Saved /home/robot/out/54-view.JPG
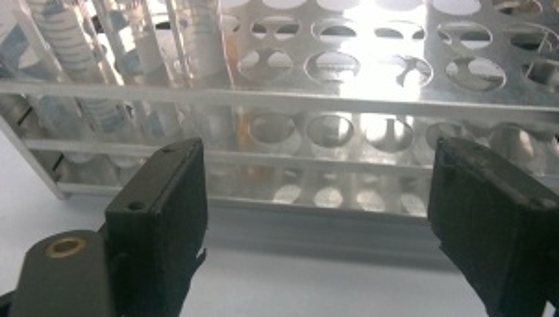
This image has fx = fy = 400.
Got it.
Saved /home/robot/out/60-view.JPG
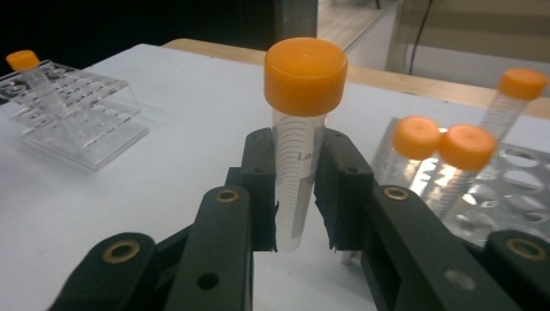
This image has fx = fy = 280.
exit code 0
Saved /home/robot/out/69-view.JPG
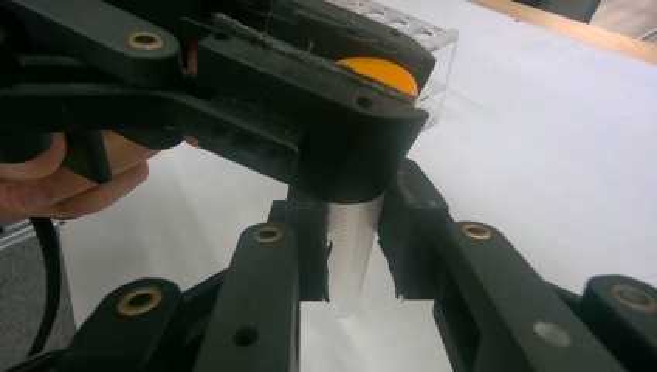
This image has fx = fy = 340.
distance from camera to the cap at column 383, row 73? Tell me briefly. It's 0.084 metres away.
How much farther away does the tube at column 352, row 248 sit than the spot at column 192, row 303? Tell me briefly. Something like 0.028 metres.
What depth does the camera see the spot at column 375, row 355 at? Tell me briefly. 0.157 metres, roughly.
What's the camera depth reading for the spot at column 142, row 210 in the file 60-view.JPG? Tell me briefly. 0.267 metres.
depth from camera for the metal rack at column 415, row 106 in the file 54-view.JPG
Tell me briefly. 0.126 metres.
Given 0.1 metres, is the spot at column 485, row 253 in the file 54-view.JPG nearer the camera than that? Yes
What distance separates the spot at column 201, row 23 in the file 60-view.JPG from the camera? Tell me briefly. It's 1.419 metres away.
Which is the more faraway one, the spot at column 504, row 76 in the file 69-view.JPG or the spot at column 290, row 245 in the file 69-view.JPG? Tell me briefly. Farther: the spot at column 504, row 76 in the file 69-view.JPG
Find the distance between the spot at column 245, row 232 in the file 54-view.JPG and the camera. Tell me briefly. About 0.182 metres.
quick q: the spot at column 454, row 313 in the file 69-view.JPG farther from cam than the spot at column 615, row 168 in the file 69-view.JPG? No
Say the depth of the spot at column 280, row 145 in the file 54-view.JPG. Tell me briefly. 0.157 metres from the camera.
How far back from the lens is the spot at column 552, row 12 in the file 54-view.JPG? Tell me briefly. About 0.155 metres.
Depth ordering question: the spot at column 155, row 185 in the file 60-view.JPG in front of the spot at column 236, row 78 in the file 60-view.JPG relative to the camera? Yes
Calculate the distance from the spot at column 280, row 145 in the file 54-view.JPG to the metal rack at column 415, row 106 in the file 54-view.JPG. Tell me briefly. Looks like 0.054 metres.
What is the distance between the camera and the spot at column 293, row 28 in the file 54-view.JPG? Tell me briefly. I'd say 0.161 metres.
